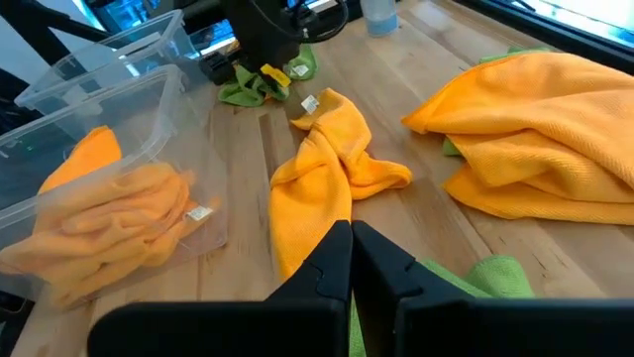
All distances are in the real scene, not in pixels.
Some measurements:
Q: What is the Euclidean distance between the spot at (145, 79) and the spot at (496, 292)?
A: Looks like 0.40 m.
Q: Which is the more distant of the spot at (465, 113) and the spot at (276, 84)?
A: That would be the spot at (276, 84).
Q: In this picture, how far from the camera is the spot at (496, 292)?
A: The camera is 0.21 m from the spot at (496, 292).
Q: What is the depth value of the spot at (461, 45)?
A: It's roughly 0.49 m from the lens.
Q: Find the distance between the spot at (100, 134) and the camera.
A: I'd estimate 0.36 m.
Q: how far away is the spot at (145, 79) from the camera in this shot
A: About 0.37 m.
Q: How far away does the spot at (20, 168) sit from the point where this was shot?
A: Around 0.39 m.
